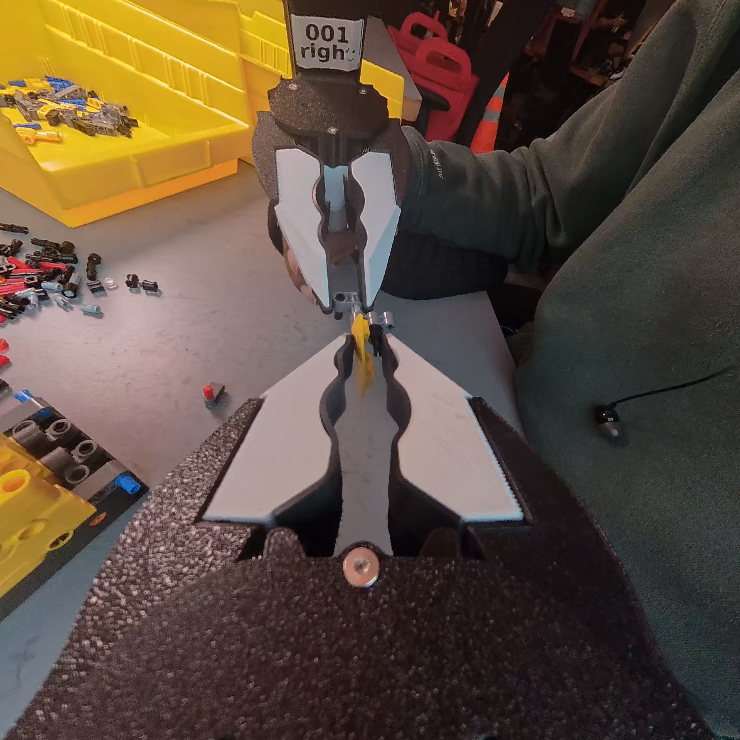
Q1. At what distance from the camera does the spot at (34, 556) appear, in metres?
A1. ~0.105 m

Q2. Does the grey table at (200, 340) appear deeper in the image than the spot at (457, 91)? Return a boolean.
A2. false

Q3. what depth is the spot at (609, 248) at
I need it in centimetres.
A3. ~21.1 cm

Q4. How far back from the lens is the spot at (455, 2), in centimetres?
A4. ~363.6 cm

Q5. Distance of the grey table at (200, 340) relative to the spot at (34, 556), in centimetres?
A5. ~14.1 cm

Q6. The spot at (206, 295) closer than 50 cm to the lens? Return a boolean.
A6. true

